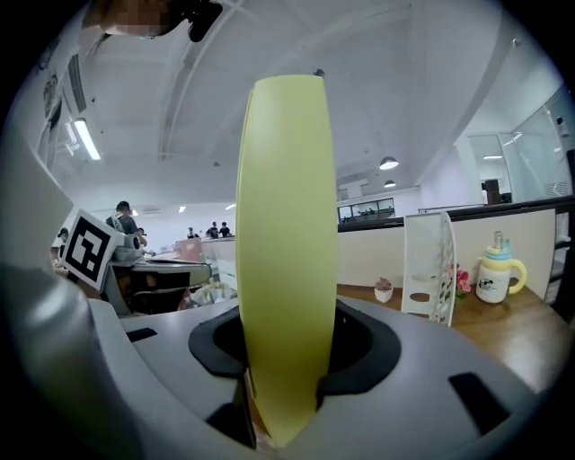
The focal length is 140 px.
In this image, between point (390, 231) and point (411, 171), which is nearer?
point (390, 231)

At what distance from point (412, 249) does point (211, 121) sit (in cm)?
344.7

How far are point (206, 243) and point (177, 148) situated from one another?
2642mm

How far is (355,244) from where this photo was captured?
1.851ft

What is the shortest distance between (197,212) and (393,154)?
7157 millimetres

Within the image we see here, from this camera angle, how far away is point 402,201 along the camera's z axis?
453.8 centimetres

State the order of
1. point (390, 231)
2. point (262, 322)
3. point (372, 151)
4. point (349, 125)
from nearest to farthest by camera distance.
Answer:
point (262, 322), point (390, 231), point (349, 125), point (372, 151)

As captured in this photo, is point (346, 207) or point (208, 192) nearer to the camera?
point (208, 192)

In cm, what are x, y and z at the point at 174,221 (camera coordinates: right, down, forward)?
(-416.2, -25.8, 381.0)

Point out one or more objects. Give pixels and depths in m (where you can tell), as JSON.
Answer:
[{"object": "file holder", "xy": [430, 265]}, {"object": "folder", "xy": [281, 243], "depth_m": 0.059}]

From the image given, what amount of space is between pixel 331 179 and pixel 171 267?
0.20 metres

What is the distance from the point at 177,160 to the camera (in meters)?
2.57

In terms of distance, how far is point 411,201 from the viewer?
427.7cm

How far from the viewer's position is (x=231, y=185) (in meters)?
3.65

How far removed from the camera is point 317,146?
0.06 m

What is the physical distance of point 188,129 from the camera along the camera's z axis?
2.00 meters

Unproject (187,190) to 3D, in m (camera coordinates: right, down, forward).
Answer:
(-2.778, -0.987, 2.912)

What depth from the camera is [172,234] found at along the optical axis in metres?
3.82
